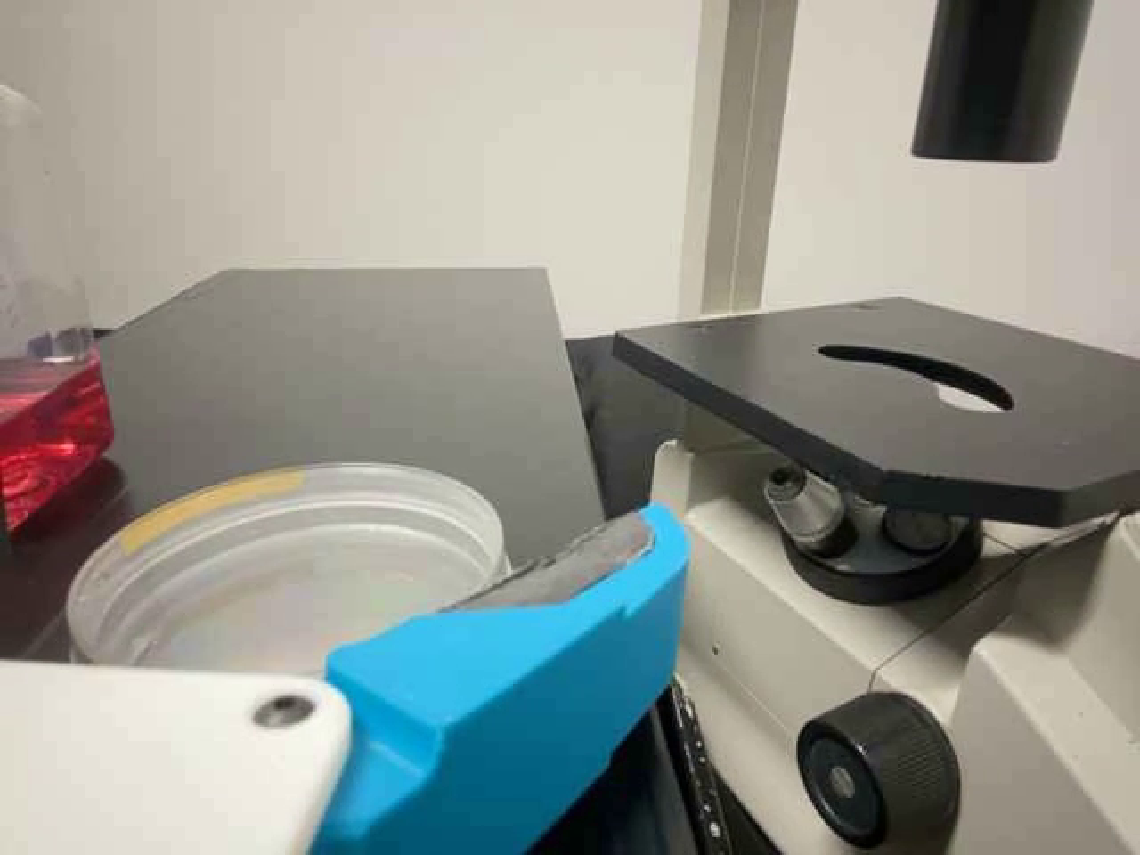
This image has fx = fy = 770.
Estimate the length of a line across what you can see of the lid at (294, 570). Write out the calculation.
Actual size ~ 9.3 cm
Edges: (81, 570), (506, 570)
Size in pixels = 506 - 81 = 425 px
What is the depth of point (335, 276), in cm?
57.6
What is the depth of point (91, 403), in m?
0.26
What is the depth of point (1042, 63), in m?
0.24
